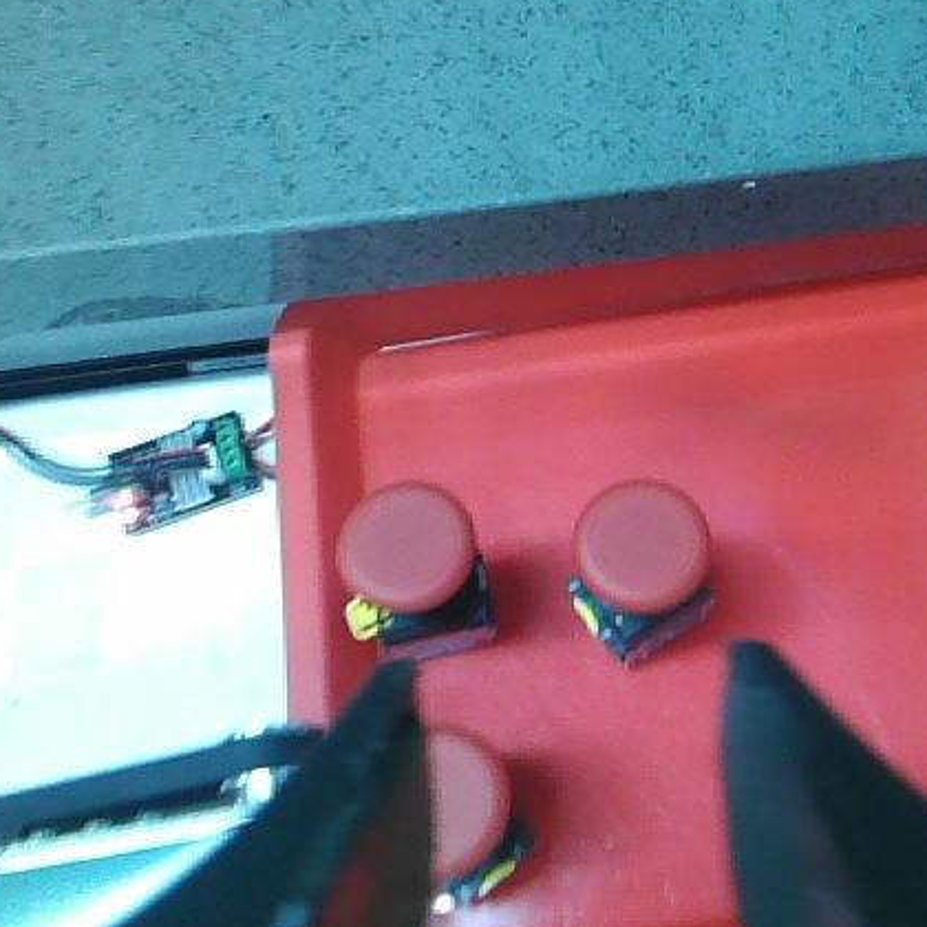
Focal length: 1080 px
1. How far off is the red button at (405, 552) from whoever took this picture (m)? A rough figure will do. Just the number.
0.30
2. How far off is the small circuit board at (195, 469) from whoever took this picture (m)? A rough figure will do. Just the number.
0.39
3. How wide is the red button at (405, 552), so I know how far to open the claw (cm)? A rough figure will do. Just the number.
4
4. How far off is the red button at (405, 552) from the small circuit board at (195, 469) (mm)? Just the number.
129
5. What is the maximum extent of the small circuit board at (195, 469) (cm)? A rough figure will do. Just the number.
6
